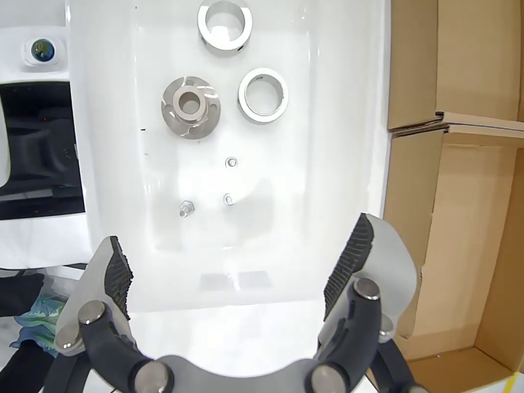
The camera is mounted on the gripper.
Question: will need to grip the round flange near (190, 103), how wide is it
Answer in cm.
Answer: 5.4 centimeters

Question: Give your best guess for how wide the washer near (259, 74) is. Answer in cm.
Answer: 4.9 centimeters

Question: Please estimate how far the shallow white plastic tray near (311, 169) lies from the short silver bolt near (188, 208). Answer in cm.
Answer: 14.1 centimeters

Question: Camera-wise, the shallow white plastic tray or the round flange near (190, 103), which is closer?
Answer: the round flange

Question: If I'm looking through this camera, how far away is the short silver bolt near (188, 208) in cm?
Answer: 25.0 centimeters

